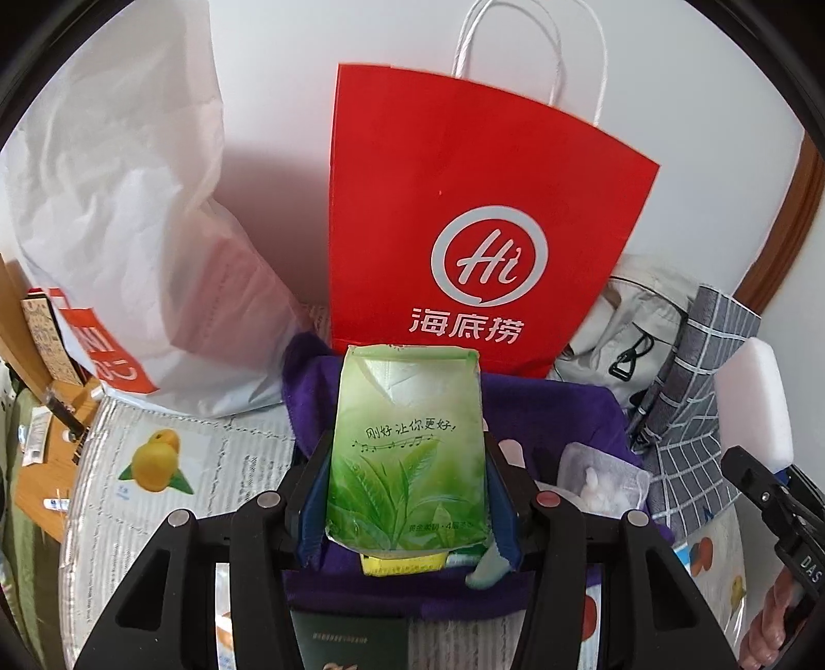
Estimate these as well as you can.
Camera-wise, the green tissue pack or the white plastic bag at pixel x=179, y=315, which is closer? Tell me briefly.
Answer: The green tissue pack, I think.
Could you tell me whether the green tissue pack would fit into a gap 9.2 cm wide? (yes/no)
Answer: Yes.
